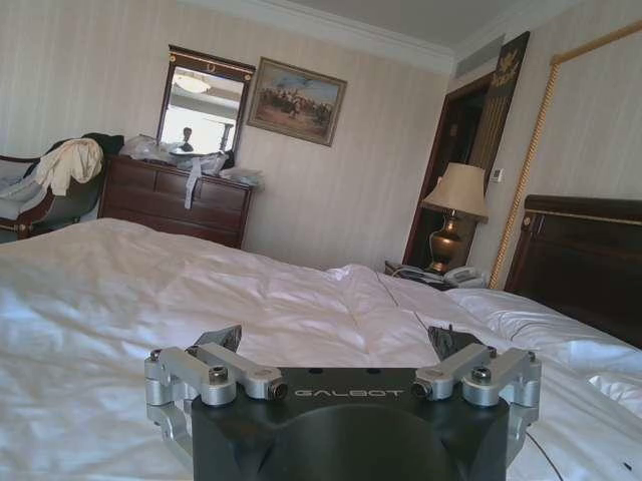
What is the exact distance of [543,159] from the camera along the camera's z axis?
2169 millimetres

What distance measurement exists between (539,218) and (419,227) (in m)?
1.822

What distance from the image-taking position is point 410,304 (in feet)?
4.498

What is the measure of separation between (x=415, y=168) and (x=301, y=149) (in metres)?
1.135

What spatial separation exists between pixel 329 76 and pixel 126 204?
2.115 metres

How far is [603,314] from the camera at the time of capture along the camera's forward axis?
1.554 m

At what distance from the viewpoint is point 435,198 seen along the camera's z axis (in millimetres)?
2544

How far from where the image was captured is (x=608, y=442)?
0.617 m

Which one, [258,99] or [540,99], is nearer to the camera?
[540,99]

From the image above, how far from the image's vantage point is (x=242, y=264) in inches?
63.33

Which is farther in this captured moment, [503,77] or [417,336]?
[503,77]

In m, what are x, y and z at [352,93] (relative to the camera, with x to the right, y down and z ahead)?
(0.340, -1.409, 3.682)

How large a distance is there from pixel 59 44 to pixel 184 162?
1.563 m

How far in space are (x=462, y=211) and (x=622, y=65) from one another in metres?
1.022

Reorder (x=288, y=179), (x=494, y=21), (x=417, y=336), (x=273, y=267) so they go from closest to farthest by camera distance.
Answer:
(x=417, y=336)
(x=273, y=267)
(x=494, y=21)
(x=288, y=179)

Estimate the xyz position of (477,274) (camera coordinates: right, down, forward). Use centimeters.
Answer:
(96.1, 18.3, 232.9)

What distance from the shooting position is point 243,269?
4.983 ft

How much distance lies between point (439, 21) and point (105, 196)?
3076 mm

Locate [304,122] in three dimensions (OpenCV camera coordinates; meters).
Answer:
(-0.111, -1.128, 3.667)

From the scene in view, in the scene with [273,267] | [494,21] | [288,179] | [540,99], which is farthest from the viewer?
[288,179]

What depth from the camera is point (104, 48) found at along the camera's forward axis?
3.405 m

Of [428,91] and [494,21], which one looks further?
[428,91]

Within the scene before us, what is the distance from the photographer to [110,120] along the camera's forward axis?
11.468 ft
